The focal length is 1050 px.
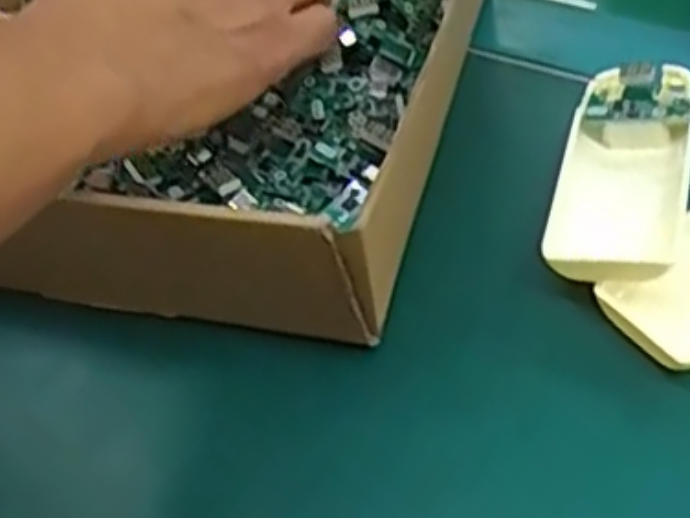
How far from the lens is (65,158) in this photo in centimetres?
28.4

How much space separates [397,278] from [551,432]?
76 millimetres

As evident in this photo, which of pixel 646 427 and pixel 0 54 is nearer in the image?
pixel 0 54

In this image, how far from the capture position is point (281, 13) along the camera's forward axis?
0.356 metres

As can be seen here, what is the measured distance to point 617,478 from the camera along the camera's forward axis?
34.1 centimetres

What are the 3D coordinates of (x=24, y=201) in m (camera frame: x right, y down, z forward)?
(-0.079, -0.014, 0.270)

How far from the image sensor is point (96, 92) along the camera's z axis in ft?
0.997

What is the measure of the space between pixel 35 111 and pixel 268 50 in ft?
0.309

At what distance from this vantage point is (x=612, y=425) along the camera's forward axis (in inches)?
13.48

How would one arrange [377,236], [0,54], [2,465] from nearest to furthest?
[0,54] < [377,236] < [2,465]

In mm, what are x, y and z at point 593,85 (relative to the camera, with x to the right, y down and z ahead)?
(97, -68, 401)

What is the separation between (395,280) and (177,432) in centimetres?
9.4

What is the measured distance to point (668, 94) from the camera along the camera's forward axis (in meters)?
0.379

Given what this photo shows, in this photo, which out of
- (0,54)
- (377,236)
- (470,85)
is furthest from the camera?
(470,85)

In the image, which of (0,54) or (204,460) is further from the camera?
(204,460)

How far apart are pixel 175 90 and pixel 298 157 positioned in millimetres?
71

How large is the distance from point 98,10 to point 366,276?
113 millimetres

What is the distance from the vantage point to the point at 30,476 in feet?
1.219

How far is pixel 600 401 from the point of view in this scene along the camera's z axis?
13.59 inches

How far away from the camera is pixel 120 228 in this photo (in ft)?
1.247

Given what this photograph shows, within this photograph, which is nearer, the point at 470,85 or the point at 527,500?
the point at 527,500

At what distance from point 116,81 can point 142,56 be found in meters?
0.015

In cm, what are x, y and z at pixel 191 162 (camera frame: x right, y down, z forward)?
(-5.7, -3.6, 40.0)
